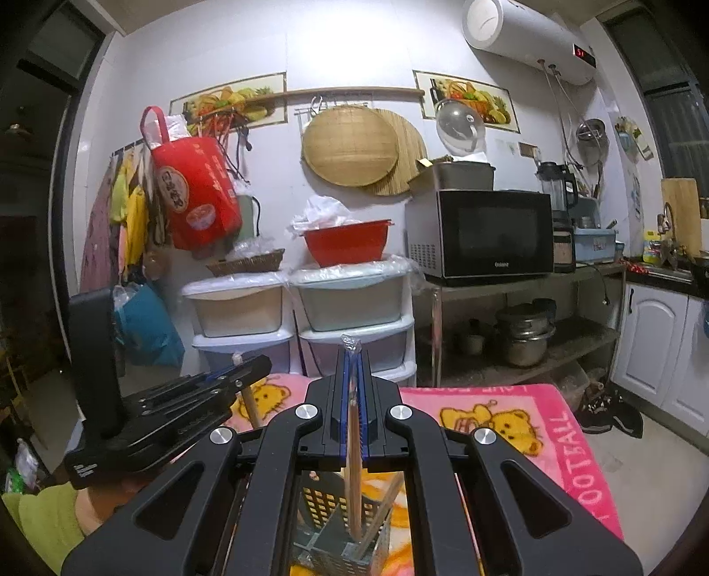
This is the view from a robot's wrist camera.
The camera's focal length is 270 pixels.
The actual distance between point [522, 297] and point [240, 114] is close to 157.7 cm.
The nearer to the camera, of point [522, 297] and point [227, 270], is point [227, 270].
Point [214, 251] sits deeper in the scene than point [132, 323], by 20.7 cm.
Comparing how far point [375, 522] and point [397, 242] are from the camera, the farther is point [397, 242].
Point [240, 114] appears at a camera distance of 91.5 cm.
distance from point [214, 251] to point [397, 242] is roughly 73.2 cm
